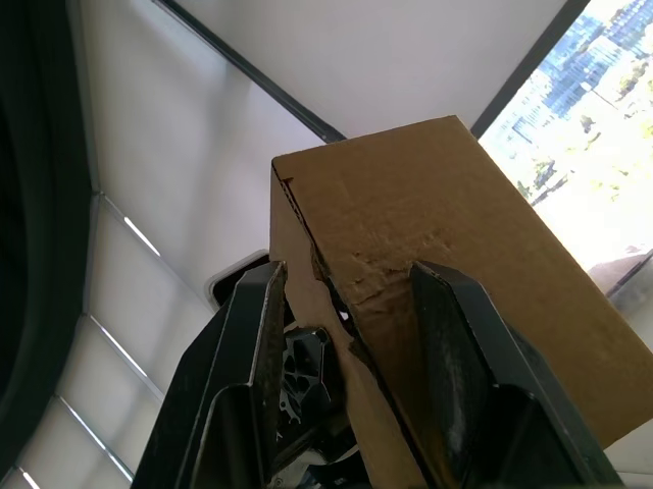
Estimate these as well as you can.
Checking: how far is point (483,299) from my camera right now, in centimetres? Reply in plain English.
From the lens, point (483,299) is about 7.6 centimeters away.
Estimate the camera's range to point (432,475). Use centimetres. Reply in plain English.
Measured from the camera, point (432,475) is 8.1 centimeters away.
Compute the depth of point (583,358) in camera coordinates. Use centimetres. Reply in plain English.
The camera sees point (583,358) at a depth of 10.0 centimeters.
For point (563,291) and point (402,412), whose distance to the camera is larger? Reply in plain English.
Comparing how far point (563,291) and point (402,412) are from the camera, the farther is point (563,291).
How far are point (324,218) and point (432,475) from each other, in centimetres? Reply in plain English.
As the crow flies, point (324,218) to point (432,475) is 6.7 centimeters.
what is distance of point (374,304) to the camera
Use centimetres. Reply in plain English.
From the viewpoint of this photo, point (374,304) is 10.3 centimeters away.
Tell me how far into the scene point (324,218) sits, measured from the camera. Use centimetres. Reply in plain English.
Looking through the camera, point (324,218) is about 11.3 centimeters away.
